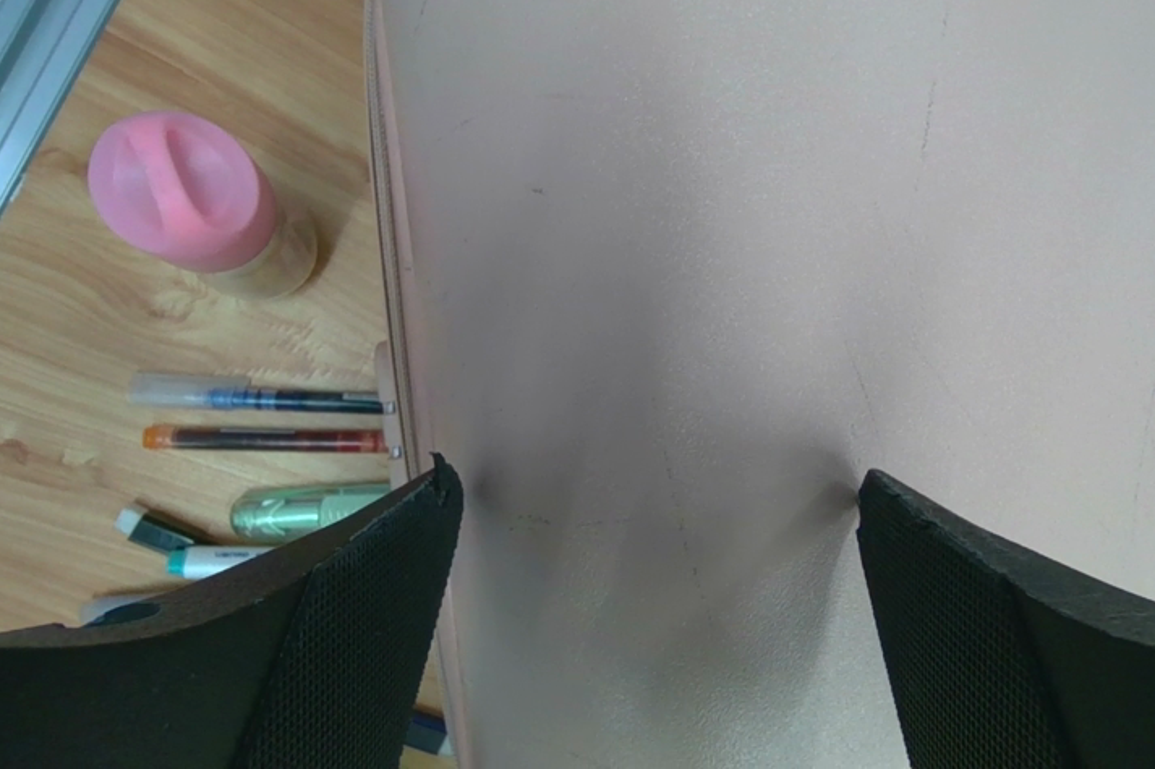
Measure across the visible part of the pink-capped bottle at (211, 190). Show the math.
Physical size ≈ 3.9 cm
Edge pixels: (174, 264), (237, 142)
Size in pixels = √((237 − 174)² + (264 − 142)²) = 137 px
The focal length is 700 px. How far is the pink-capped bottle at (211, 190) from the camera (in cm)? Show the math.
Distance from the camera = focal length × physical size ÷ size in pixels = 700 × 3.9 ÷ 137 = 19.9 cm
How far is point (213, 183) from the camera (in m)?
0.19
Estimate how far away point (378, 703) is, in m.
0.10
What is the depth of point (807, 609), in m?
0.15
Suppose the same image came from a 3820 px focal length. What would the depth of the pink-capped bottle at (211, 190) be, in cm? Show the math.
Distance from the camera = focal length × physical size ÷ size in pixels = 3820 × 3.9 ÷ 137 = 108.7 cm
